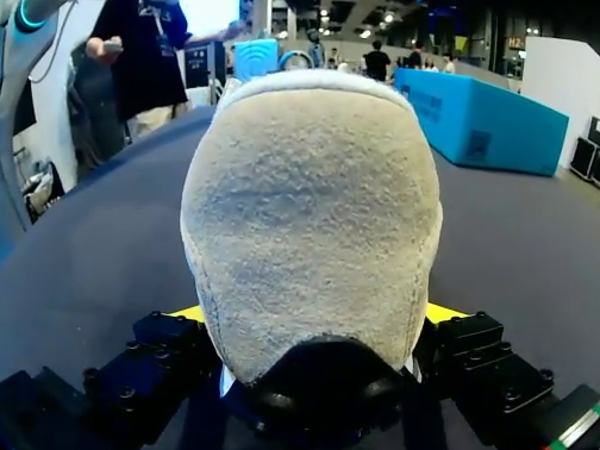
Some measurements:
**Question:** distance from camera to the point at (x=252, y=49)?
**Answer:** ~102.6 inches

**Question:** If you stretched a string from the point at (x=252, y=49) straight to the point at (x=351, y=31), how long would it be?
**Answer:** ~157.9 inches

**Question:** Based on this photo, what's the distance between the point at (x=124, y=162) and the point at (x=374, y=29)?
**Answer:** ~275.2 inches

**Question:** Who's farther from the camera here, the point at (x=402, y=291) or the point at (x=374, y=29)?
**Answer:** the point at (x=374, y=29)

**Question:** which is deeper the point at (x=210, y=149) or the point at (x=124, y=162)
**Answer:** the point at (x=124, y=162)

